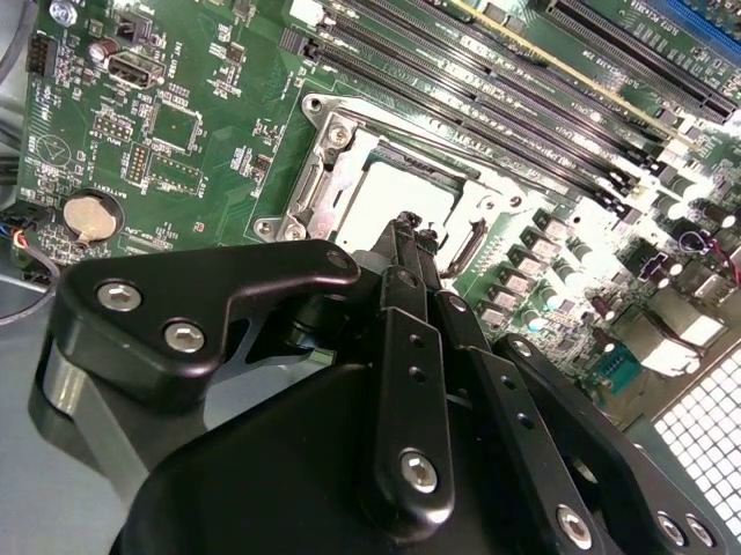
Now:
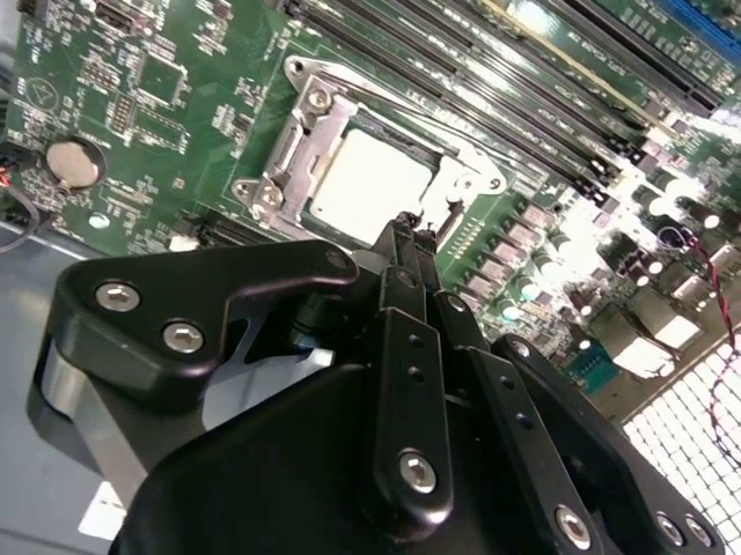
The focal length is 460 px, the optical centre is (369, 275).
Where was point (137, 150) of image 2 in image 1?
[154, 198]
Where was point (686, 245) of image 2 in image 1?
[705, 247]
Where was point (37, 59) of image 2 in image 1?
[47, 116]
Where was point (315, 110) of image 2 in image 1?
[336, 146]
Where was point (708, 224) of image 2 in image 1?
[725, 225]
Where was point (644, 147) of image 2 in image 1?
[661, 156]
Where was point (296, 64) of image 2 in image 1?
[314, 101]
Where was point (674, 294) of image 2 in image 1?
[695, 293]
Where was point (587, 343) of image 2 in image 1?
[611, 346]
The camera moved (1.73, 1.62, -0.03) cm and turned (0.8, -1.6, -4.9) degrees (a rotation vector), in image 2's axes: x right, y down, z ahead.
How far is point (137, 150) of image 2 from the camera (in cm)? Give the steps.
In image 1: (154, 198)
Lens distortion: small
With the camera's turn undone = (154, 198) rotated by (-0.8, 1.6, 4.9) degrees = (177, 188)
Disparity in x = 177 - 137 = 40 px
Pixels from centre = 177 - 369 = -192 px
Depth = (focal length * move right - pixels from centre * move ahead) / disparity = (460 * 1.73 - (-192) * (-0.03)) / 40 = (795.8 - 5.76) / 40 = 790.04 / 40 = 19.8 cm
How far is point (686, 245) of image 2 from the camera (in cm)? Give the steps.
In image 1: (705, 247)
Lens distortion: small
With the camera's turn undone = (705, 247) rotated by (-0.8, 1.6, 4.9) degrees = (726, 283)
Disparity in x = 726 - 686 = 40 px
Pixels from centre = 726 - 369 = 357 px
Depth = (focal length * move right - pixels from centre * move ahead) / disparity = (460 * 1.73 - 357 * (-0.03)) / 40 = (795.8 - (-10.71)) / 40 = 806.51 / 40 = 20.2 cm
